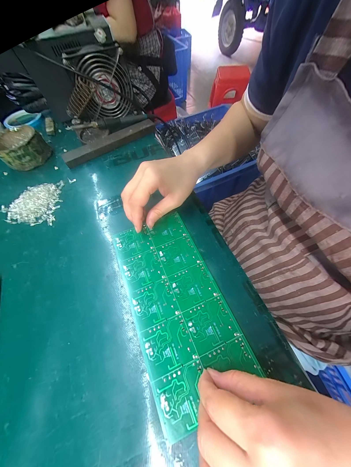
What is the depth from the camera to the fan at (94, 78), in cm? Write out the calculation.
Edges: (94, 44), (94, 120)
True size across the view ≈ 16.4 cm
Size in the image = 120 - 44 = 76 px
Focal length ≈ 160 px
Depth = focal length × true size / size in the image = 160 × 16.4 / 76 = 34.5 cm
